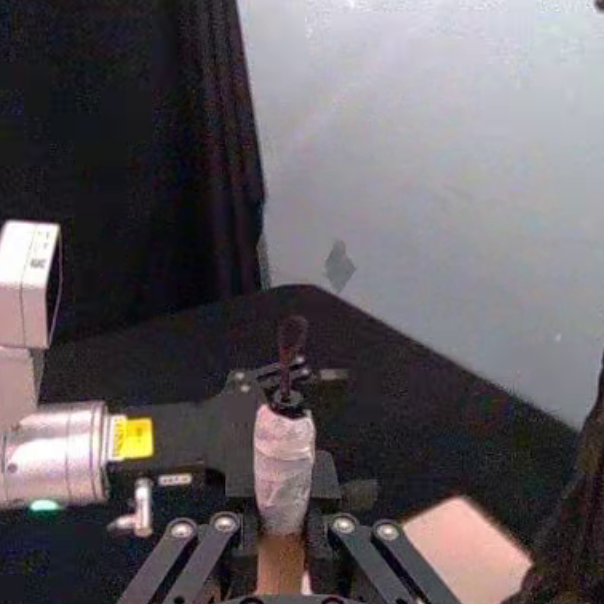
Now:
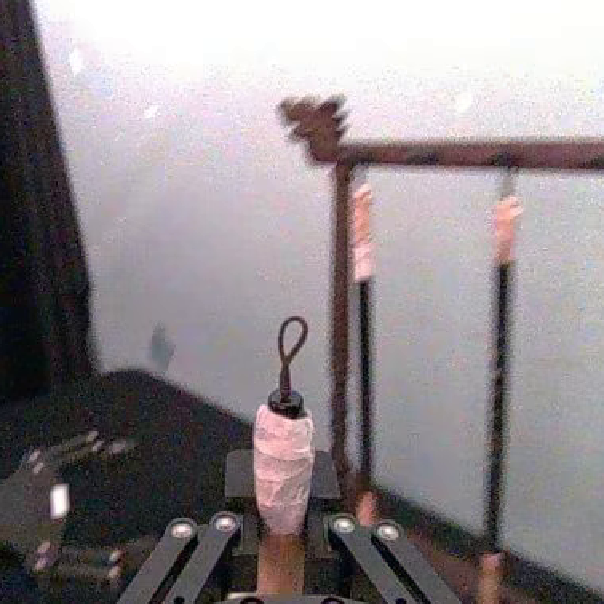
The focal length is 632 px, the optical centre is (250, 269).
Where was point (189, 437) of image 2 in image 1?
[372, 363]
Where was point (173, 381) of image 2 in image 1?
[349, 303]
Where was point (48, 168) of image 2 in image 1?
[228, 69]
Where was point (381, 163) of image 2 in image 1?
out of view
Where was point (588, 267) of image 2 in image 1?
out of view
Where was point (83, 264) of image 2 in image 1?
[259, 173]
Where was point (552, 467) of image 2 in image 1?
out of view
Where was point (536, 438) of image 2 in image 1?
out of view
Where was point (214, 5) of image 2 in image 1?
out of view
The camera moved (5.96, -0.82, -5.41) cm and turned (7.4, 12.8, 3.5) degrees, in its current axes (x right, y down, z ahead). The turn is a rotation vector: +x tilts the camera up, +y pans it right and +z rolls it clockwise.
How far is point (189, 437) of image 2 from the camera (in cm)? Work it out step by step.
In image 1: (372, 363)
Lens distortion: small
Corrected for the turn = (372, 363) rotated by (-7.4, -12.8, -3.5) degrees = (239, 443)
Shift in x = 239 - 189 = 50 px
Pixels from centre = 239 - 250 = -11 px
Depth = (focal length × move right - pixels from centre × move ahead) / shift = (632 × 5.96 - (-11) × (-5.41)) / 50 = (3766.72 - 59.51) / 50 = 3707.21 / 50 = 74.1 cm
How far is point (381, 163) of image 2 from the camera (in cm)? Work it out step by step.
In image 1: out of view, so can't triangulate
Estimated depth ≈ 33.4 cm
